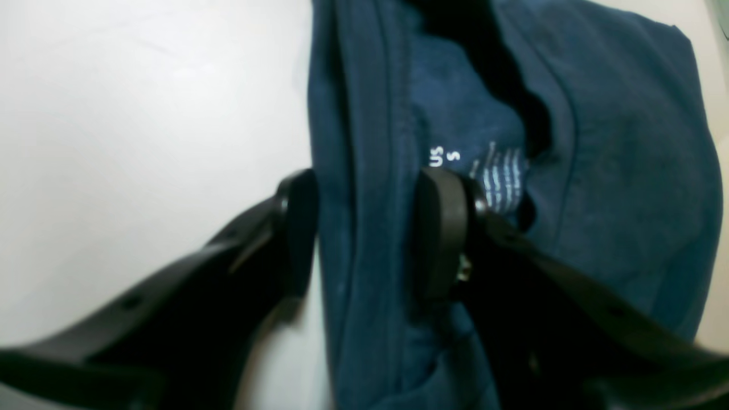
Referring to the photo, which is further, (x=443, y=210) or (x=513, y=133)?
(x=513, y=133)

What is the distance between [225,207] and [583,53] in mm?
155

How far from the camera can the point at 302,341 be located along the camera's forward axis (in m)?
0.11

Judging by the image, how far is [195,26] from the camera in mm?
107

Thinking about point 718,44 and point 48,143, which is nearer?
point 48,143

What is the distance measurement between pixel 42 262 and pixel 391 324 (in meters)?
0.10

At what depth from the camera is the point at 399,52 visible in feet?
0.37

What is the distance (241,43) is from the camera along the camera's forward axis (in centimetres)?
11.2

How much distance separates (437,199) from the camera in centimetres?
8.6

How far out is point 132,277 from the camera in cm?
9.3

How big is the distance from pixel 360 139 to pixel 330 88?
0.02 metres

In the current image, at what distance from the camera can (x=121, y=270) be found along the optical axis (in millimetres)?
92

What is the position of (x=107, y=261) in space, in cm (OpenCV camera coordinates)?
(-7.8, 1.6, 9.1)

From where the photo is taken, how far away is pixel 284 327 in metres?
0.11

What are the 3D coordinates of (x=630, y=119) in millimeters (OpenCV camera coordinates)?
(108, -37, 128)

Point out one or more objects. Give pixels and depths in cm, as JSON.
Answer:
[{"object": "T-shirt", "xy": [621, 143], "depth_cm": 12.9}, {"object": "label", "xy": [496, 171], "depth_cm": 12.4}]
